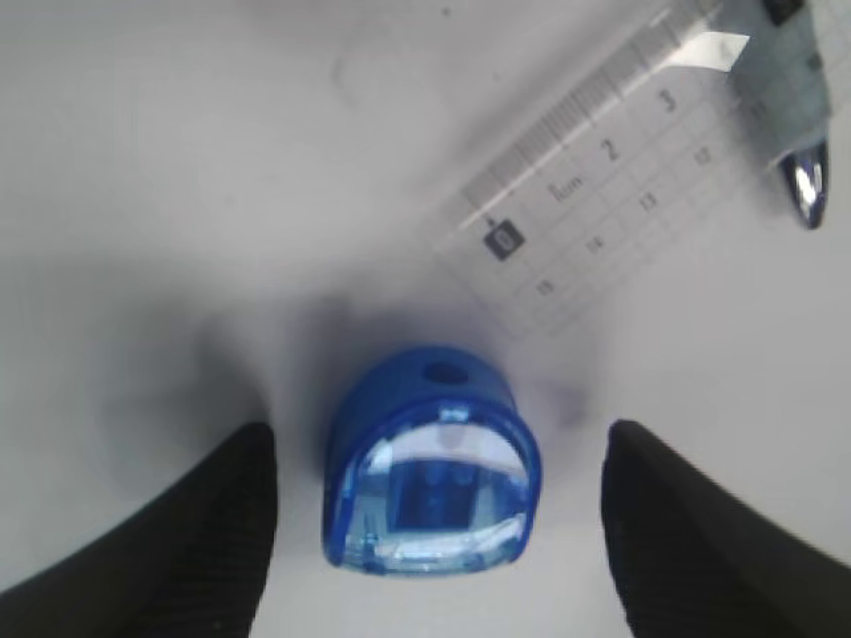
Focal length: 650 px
Figure out the distance from the fingertips to the blue translucent pencil sharpener at <432, 471>.

16 millimetres in a straight line.

